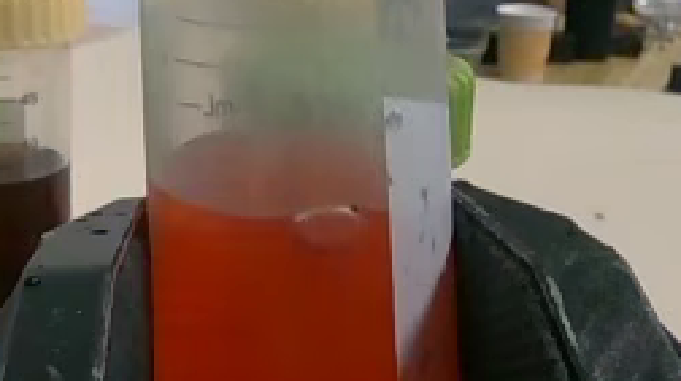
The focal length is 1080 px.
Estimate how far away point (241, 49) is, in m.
0.085
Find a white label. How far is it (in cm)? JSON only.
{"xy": [417, 122], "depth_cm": 8.5}
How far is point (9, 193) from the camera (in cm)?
20.9
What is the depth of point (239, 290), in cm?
8.5
